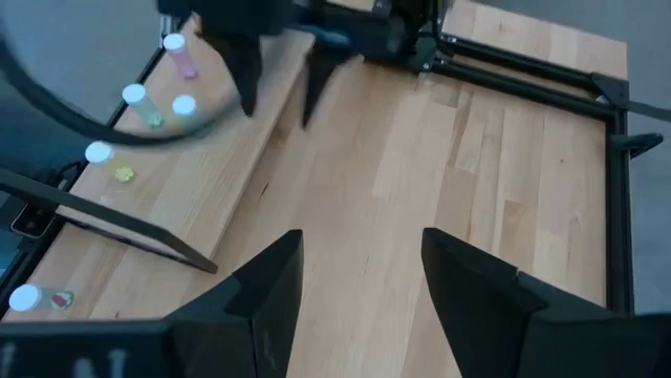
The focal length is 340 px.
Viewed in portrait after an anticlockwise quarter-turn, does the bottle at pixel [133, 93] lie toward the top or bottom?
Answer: bottom
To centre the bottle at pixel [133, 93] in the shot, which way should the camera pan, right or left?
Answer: left
